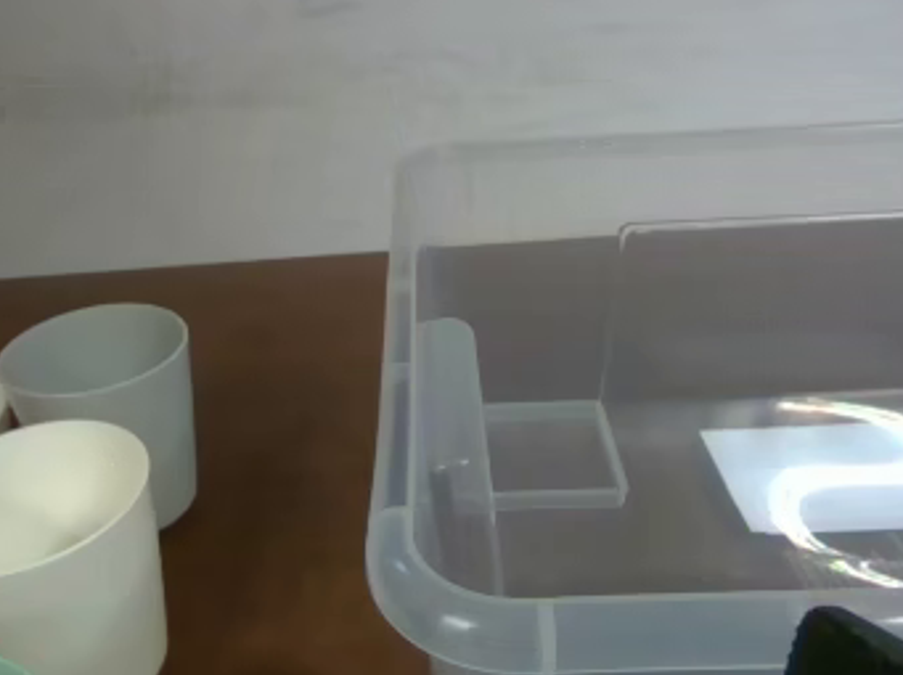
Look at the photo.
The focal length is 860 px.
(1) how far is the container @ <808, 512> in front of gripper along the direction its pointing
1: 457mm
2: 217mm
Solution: 2
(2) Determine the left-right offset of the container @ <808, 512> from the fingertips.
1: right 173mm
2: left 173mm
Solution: 1
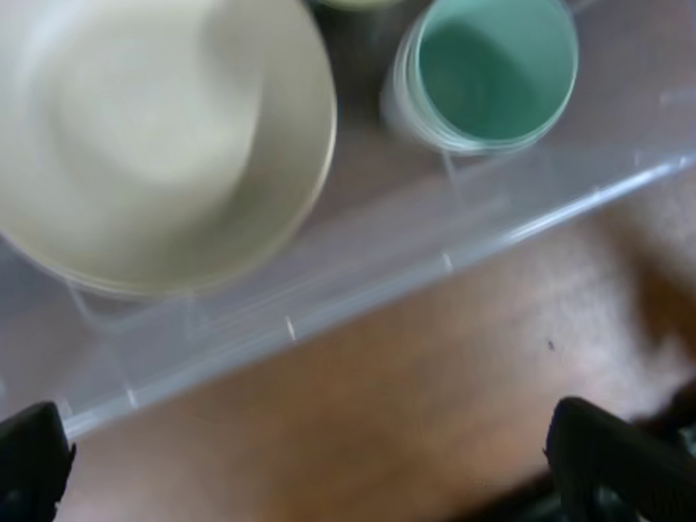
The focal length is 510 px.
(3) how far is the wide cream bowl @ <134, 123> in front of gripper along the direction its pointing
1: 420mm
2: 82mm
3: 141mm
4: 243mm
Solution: 4
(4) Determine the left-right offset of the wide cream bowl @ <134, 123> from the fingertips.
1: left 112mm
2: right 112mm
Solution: 1
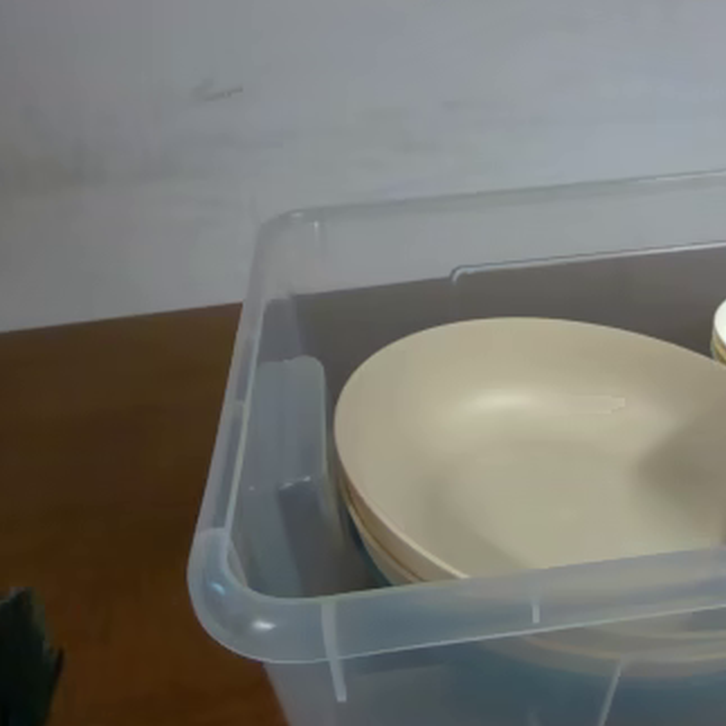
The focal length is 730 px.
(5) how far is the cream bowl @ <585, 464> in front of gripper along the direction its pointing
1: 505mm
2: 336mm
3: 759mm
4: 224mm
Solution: 4
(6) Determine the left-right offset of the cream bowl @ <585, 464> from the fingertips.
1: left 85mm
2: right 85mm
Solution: 2
